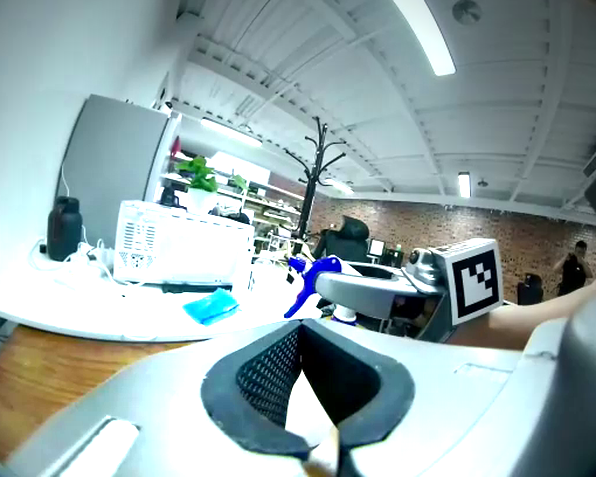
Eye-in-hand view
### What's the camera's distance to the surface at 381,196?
Approximately 14.0 feet

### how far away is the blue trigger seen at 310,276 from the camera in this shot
Approximately 0.6 feet

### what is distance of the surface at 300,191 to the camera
Approximately 14.0 feet

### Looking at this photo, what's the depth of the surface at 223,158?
Approximately 12.4 feet

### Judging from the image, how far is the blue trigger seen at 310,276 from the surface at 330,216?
Approximately 16.5 feet

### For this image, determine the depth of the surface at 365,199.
Approximately 15.2 feet

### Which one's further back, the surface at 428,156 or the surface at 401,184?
The surface at 401,184

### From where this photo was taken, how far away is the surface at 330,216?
Approximately 16.7 feet

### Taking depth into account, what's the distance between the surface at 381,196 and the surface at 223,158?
Approximately 13.4 feet

